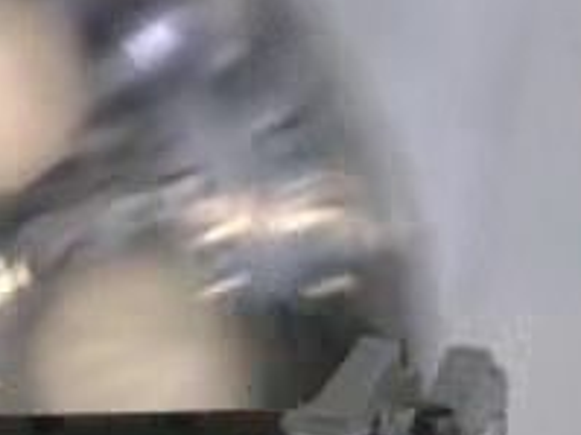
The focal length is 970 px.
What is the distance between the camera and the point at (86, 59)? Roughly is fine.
0.35 meters.
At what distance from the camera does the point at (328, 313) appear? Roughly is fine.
0.35 meters.
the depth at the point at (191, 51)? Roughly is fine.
0.36 meters.
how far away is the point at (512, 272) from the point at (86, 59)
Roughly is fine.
0.41 meters.
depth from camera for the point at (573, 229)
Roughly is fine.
0.73 meters.
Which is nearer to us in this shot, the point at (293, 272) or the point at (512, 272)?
The point at (293, 272).
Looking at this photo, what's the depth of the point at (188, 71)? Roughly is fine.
0.36 meters.
